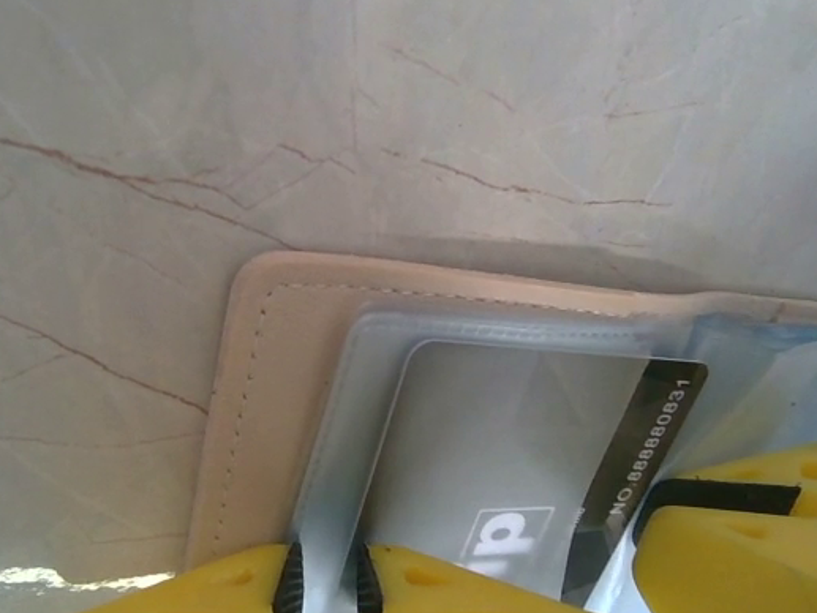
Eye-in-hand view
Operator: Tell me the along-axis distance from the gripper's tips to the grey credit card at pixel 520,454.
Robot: 8 millimeters from the fingertips.
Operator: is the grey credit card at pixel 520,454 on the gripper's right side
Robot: Yes
